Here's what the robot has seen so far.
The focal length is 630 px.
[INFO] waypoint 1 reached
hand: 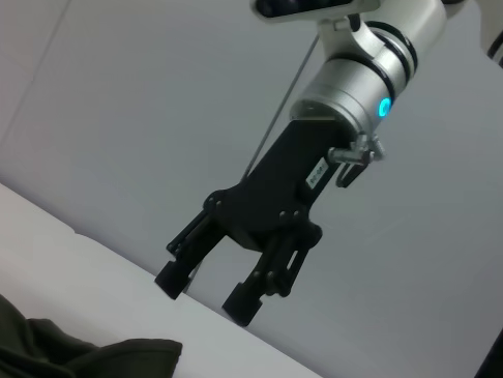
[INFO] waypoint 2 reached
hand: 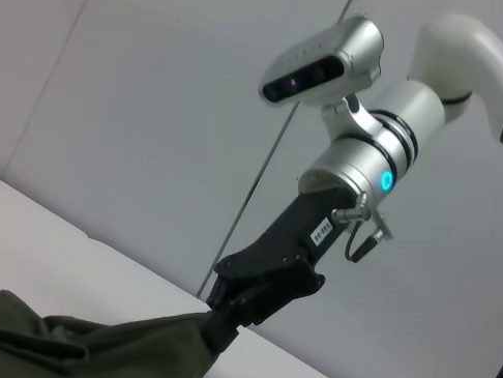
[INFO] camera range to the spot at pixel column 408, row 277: 34 in.
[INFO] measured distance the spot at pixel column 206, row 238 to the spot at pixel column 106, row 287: 8 in.
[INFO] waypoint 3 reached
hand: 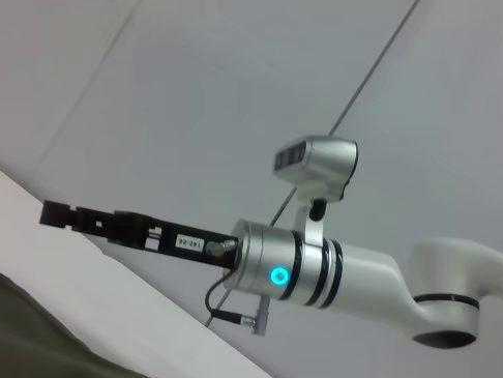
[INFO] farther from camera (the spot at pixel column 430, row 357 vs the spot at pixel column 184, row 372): The spot at pixel column 430, row 357.
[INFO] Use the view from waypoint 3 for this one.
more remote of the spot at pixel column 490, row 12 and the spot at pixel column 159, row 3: The spot at pixel column 159, row 3.
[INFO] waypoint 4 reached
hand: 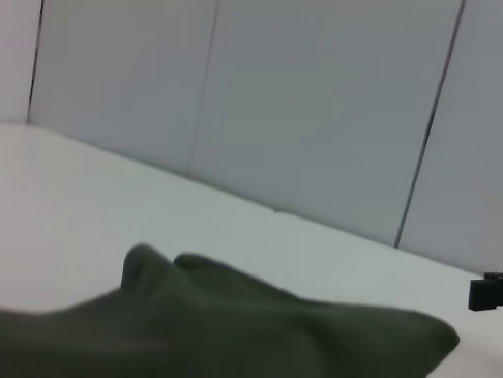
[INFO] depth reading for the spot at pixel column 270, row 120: 40 in.
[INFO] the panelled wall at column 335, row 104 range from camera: 38 in.
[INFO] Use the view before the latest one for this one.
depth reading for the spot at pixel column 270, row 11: 37 in.
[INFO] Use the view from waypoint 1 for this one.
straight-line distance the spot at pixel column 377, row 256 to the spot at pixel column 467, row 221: 5 in.
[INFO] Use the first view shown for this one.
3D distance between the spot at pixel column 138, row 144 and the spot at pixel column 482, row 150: 19 in.
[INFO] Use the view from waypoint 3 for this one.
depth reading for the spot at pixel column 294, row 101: 36 in.
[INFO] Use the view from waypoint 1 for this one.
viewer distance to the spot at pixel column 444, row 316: 34 in.
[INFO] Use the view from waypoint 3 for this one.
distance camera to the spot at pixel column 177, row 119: 38 in.
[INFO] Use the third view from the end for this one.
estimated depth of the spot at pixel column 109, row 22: 39 in.
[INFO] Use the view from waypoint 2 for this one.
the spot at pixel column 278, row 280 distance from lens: 20 in.
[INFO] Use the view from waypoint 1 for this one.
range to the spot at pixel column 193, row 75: 37 in.
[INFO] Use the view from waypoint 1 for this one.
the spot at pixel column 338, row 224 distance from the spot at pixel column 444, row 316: 7 in.
